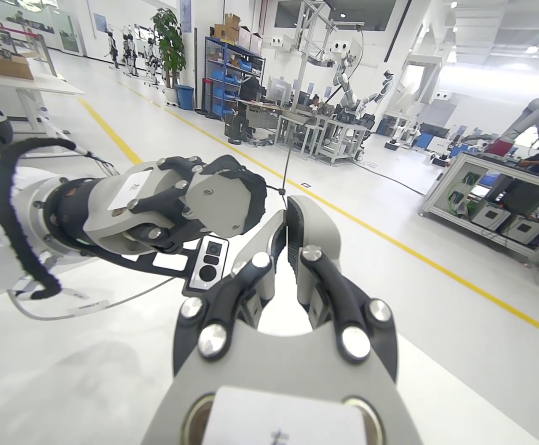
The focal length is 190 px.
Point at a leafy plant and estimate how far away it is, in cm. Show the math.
Position in the image: (167, 28)
Opposite edges: (160, 49), (183, 44)
Size in pixels = sqrt((183 - 160)^2 + (49 - 44)^2) = 24 px
Real size: about 52.6 cm
Distance = focal length * real size / size in pixels = 190 * 52.6 / 24 = 416.4 cm
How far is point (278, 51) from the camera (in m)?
5.010
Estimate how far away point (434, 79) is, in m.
4.881
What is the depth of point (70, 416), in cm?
21.1
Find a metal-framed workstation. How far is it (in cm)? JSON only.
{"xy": [504, 217], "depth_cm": 220.2}
